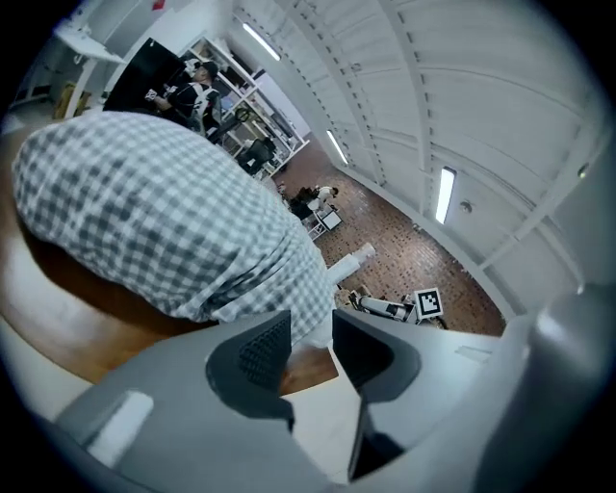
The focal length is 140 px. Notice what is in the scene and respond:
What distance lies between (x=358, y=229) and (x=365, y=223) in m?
0.233

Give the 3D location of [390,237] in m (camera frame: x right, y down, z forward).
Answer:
(1.897, -0.082, 3.140)

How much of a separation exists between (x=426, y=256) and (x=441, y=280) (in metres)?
0.600

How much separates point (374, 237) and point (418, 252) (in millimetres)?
1044

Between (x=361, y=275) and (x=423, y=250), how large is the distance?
1.506 metres

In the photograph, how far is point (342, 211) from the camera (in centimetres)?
386.3

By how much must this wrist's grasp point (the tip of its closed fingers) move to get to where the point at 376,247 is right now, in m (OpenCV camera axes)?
(1.546, 0.109, 3.045)

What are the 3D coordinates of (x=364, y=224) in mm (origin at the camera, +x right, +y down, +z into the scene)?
(1380, -401, 3490)

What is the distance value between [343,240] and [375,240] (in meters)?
0.783

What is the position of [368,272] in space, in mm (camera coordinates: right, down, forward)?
(1292, 704, 3011)

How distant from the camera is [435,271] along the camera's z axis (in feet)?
8.085

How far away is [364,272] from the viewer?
10.003 ft

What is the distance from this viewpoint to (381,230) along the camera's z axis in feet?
10.751

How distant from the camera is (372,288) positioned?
2.840m

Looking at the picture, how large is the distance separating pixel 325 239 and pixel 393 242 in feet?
5.342

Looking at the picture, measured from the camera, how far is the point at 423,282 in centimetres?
249.2

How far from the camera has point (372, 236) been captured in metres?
3.296

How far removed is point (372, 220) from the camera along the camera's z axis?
345.1 centimetres

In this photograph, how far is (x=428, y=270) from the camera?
2533 mm
